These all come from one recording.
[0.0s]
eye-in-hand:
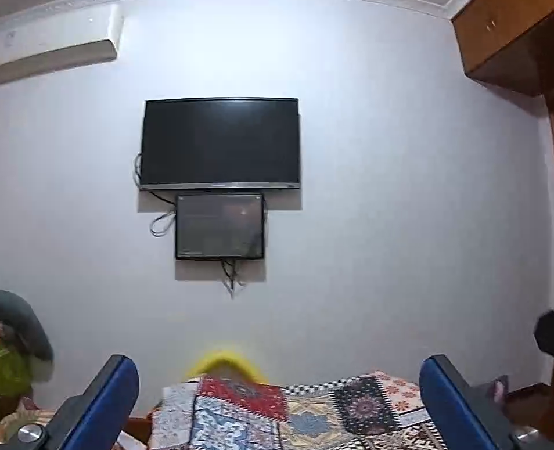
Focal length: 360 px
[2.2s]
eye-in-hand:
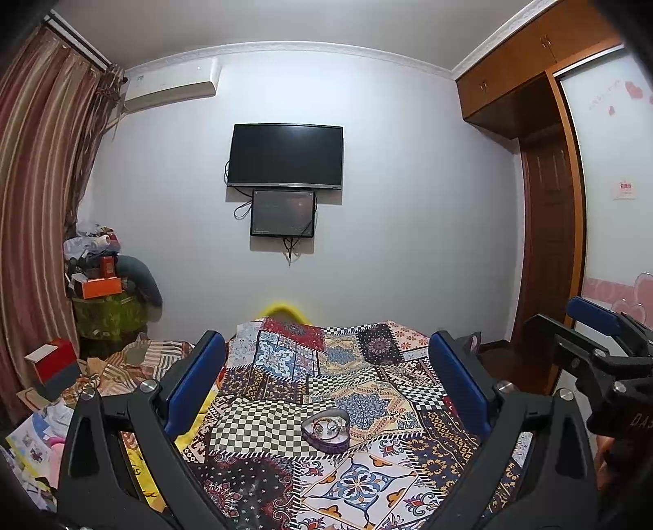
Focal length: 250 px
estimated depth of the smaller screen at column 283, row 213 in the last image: 1.51 meters
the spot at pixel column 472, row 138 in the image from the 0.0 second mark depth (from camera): 1.81 meters
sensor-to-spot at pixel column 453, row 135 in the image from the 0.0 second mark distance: 1.80 meters
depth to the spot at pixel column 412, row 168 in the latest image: 1.65 meters
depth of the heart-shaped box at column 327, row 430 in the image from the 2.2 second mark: 0.41 meters
